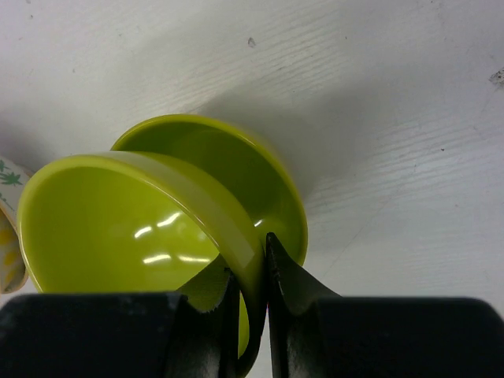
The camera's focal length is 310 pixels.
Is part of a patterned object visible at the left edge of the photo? Yes, it is.
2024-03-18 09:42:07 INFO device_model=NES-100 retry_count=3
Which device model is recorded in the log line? NES-100
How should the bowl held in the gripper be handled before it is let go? Lower it gently and level it.
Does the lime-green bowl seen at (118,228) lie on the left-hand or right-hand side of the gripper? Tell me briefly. My answer: left.
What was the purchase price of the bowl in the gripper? The photo cannot show that.
